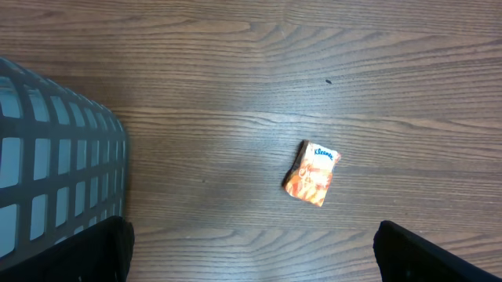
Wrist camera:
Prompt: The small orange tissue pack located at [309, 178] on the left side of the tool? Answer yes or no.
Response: No

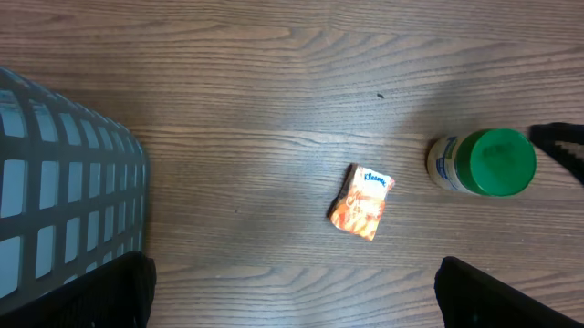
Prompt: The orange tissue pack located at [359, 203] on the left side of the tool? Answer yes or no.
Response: No

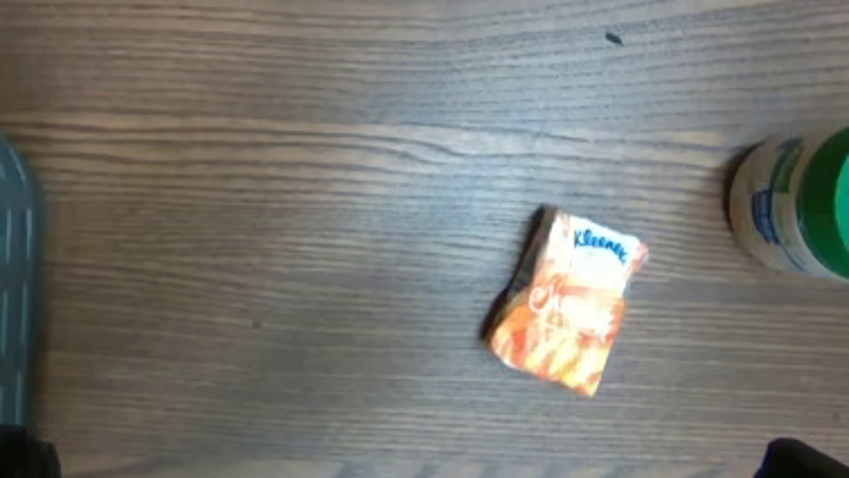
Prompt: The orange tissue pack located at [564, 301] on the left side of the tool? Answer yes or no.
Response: No

